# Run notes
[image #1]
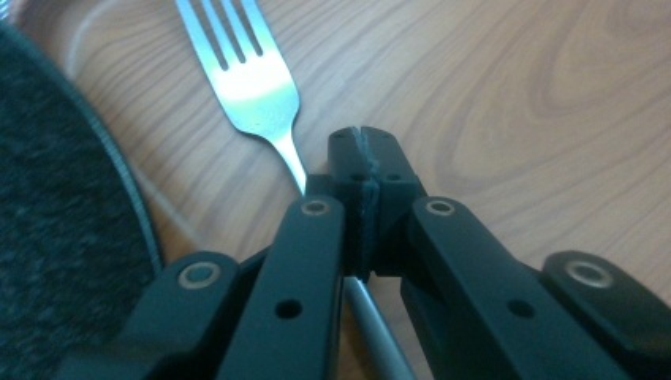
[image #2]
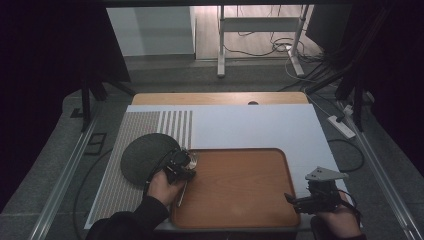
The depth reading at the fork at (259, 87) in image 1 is 10.8 centimeters.
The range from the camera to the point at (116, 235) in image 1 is 8.3 centimeters.
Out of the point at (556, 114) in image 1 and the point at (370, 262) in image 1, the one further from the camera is the point at (556, 114) in image 1.
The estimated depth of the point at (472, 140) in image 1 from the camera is 11.7 centimeters.
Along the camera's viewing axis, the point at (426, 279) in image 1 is 8.0 centimeters out.
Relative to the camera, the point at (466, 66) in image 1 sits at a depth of 11.9 centimeters.
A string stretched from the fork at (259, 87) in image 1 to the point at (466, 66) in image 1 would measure 7.1 centimeters.
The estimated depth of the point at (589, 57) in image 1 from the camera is 12.6 centimeters.
